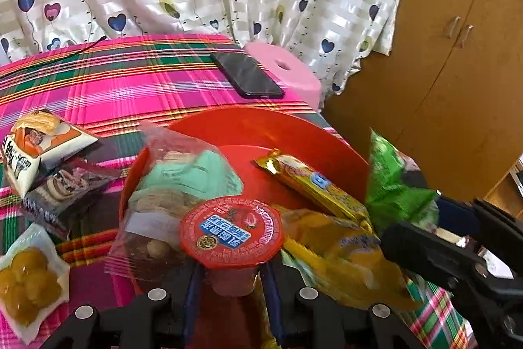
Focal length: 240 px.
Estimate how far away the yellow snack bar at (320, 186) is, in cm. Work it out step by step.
True size ≈ 2.3 cm
Edges: (311, 200), (326, 178)
Size in the image = √((326 - 311)² + (200 - 178)²) = 27 px
Distance = focal length × true size / size in the image = 240 × 2.3 / 27 = 20.4 cm
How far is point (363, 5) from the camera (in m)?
0.553
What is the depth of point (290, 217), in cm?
17.5
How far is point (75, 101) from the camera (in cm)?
26.3
